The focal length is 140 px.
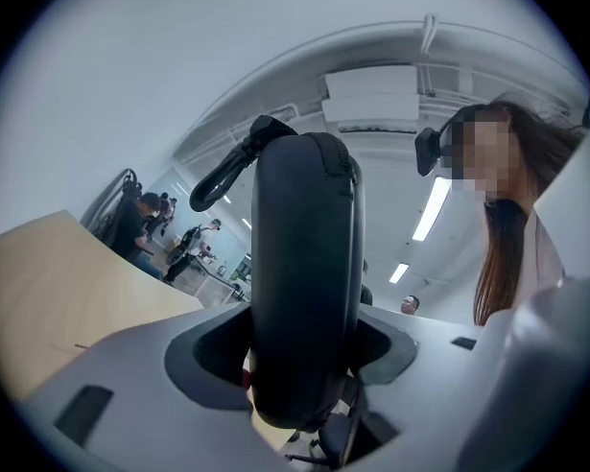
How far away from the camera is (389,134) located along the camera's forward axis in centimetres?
122.1

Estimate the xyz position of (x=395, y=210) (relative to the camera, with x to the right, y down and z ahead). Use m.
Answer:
(1.953, -0.483, 2.480)

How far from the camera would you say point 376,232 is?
3.19m

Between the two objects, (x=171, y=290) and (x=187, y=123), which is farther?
(x=187, y=123)

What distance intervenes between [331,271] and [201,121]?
265.5 centimetres

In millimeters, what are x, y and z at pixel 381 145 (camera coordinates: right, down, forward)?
(1047, -1088, 1434)

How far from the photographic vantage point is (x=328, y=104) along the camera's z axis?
3.952ft

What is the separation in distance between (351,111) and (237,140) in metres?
1.90

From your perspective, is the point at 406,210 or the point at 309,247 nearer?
the point at 309,247

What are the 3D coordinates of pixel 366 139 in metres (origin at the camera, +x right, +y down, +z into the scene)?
(0.871, -1.155, 1.452)

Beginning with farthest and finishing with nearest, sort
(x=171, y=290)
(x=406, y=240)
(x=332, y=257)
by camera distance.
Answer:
(x=406, y=240), (x=171, y=290), (x=332, y=257)

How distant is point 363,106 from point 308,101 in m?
1.06

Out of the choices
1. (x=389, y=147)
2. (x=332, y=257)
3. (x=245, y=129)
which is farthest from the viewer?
(x=245, y=129)

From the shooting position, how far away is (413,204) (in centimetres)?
215.5

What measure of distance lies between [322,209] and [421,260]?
411.4 cm

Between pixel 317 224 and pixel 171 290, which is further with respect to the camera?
pixel 171 290

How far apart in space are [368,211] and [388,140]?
1738mm

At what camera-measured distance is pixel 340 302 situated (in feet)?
0.23

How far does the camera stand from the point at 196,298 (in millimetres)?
888

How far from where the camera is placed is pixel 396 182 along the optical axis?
209.2 centimetres

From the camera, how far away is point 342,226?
0.224 feet

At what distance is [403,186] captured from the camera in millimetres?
2064
